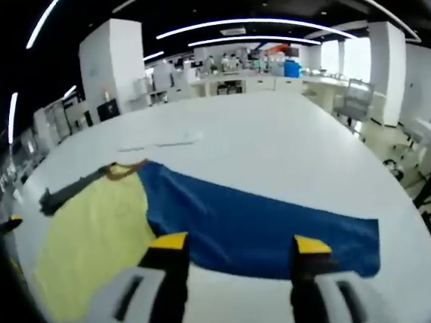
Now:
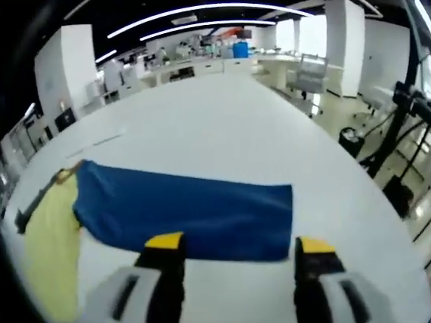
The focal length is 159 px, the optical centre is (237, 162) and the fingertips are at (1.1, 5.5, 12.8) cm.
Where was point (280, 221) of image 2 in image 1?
[368, 250]
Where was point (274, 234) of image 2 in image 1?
[364, 261]
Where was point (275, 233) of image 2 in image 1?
[366, 260]
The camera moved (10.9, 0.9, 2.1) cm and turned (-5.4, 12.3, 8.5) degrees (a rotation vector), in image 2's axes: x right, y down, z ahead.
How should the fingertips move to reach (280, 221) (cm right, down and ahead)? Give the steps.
Match in image 1: (368, 250)
Lens distortion: too large to triangulate
Depth ≈ 14.5 cm
Right of the camera ≈ 4.2 cm
Down from the camera ≈ 5.8 cm
From the fingertips = (right, down, depth) − fingertips = (4.2, 5.8, 14.5) − (1.1, 5.5, 12.8) = (3.1, 0.3, 1.7) cm
Between the fingers? no
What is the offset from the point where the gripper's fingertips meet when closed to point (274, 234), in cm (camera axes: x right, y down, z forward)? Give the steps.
Match in image 1: (364, 261)
Lens distortion: too large to triangulate
Depth ≈ 13.4 cm
Right of the camera ≈ 3.4 cm
Down from the camera ≈ 6.7 cm
From the fingertips = (right, down, depth) − fingertips = (3.4, 6.7, 13.4) − (1.1, 5.5, 12.8) = (2.3, 1.2, 0.6) cm
Between the fingers? maybe
